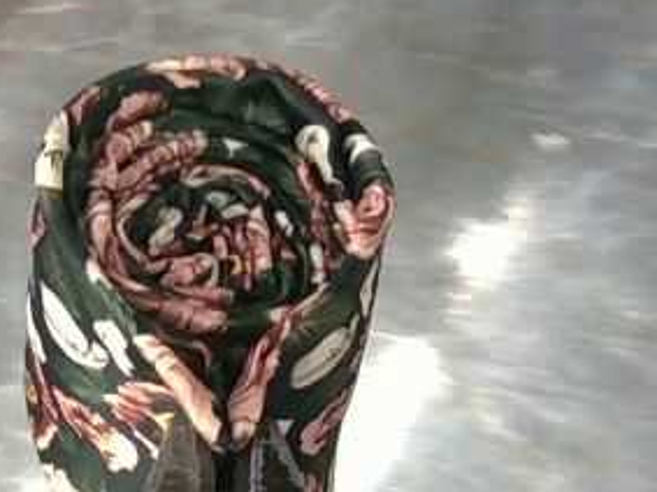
What's the z-distance of pixel (240, 210) from the camera in millimeters?
158 mm
Now find how far pixel (82, 214) is from pixel (140, 117). Answer in millimeters.
25 mm
Between pixel (177, 77) and pixel (82, 430), how far is it in millimeters?
66 mm
Checking: how far is pixel (82, 214) from my camera right now in millimeters?
148 mm
how far away is pixel (177, 77) from the camera in this shot
Answer in millimeters.
167 mm
For this image, determine the depth of pixel (140, 117). Answer in millimeters.
164 mm
How far off is pixel (82, 430) from whoever took this picture in millimeters?
156 mm
I'd like the distance from the camera to pixel (219, 175). Answer in millimeters.
160 mm
